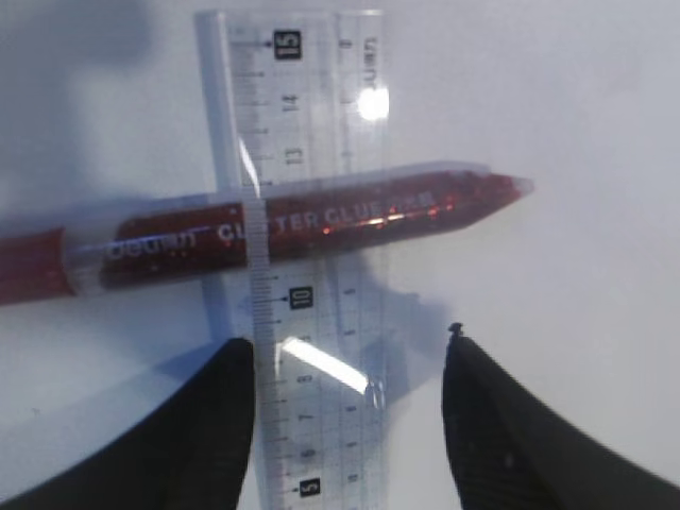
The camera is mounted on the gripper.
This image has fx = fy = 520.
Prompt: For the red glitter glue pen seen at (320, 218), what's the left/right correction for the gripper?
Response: 6 mm left

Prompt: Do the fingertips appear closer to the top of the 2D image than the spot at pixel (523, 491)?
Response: yes

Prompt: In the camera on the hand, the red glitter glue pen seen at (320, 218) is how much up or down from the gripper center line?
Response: 38 mm up

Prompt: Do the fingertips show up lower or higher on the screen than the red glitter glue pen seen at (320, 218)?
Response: lower

